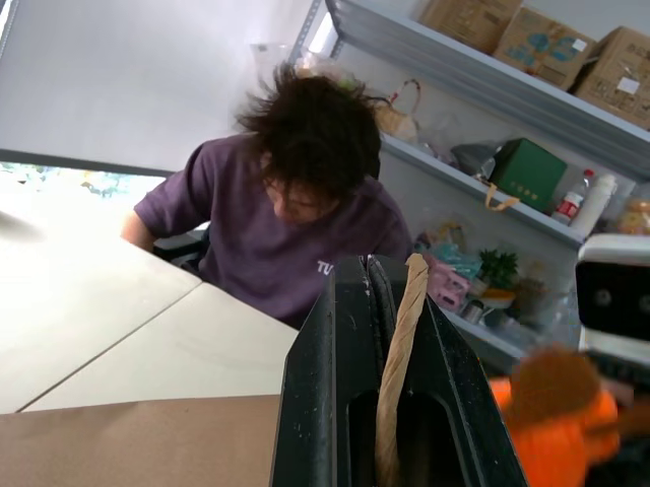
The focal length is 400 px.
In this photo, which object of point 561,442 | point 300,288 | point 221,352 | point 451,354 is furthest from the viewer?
point 300,288

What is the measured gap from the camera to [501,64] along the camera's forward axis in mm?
1317

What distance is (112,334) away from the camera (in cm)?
41.7

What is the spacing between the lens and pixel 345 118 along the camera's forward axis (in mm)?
593

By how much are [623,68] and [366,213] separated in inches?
45.44

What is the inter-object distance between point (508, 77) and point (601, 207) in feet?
1.851

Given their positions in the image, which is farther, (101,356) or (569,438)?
(101,356)

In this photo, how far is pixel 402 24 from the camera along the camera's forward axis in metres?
1.360

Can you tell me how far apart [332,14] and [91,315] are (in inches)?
59.85

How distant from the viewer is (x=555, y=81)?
4.393ft

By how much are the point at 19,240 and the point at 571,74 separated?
1570 millimetres

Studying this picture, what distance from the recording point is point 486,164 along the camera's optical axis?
1.468 metres

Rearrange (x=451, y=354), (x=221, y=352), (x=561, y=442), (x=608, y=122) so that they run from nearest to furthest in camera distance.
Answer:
(x=451, y=354) < (x=561, y=442) < (x=221, y=352) < (x=608, y=122)

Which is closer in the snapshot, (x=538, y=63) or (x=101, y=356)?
(x=101, y=356)

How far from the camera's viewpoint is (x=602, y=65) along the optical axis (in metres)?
1.290

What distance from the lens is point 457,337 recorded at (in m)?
0.067

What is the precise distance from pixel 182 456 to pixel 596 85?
157.3 cm

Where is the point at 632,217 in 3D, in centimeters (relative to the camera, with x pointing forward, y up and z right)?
(139.9, 9.0, 108.1)

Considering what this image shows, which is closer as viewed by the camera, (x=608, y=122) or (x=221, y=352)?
(x=221, y=352)

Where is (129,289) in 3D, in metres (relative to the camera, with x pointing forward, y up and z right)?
(0.511, -0.060, -0.252)

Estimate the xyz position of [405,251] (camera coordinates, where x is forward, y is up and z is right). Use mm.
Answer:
(795, -15, 158)

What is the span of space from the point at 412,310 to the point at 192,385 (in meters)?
0.390

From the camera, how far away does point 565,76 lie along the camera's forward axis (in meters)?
1.333
